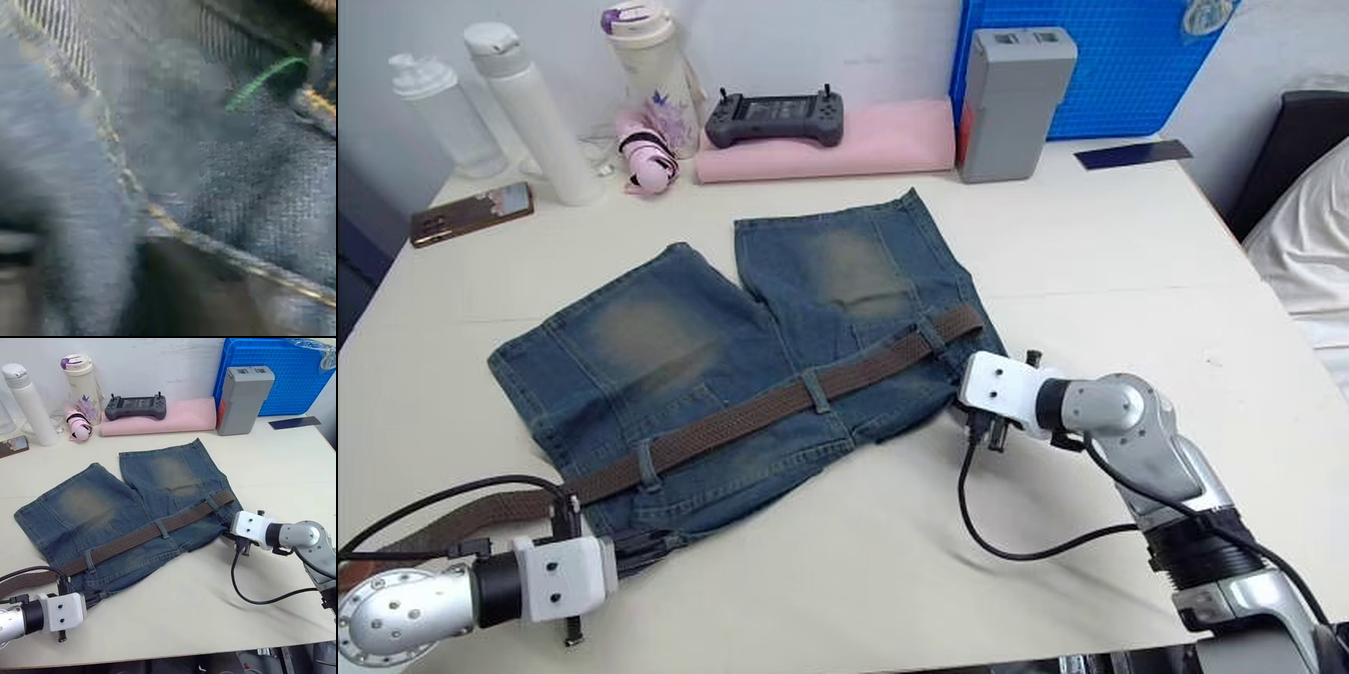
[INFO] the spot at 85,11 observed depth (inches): 3.9
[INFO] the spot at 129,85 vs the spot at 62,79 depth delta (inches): 0.8
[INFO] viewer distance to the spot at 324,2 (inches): 4.5
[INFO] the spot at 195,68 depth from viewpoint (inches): 4.4
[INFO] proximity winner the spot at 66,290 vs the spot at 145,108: spot at 66,290
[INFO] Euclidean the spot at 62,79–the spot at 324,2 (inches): 2.1
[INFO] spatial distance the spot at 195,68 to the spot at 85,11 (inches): 0.9
